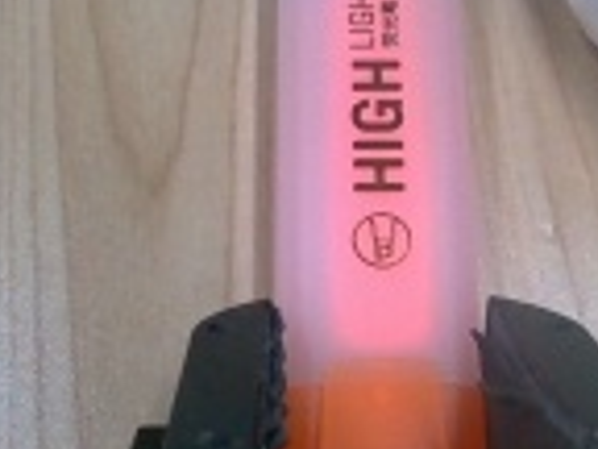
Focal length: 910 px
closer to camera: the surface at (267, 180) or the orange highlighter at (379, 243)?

Should be the orange highlighter at (379, 243).

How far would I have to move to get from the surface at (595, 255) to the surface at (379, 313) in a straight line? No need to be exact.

Straight line: 4 cm.

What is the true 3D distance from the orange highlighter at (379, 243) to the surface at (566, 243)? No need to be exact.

About 4 cm.

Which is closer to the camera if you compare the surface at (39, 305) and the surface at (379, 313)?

the surface at (379, 313)

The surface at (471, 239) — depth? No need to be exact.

10 cm.

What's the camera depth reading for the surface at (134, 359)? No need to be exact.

12 cm or so.

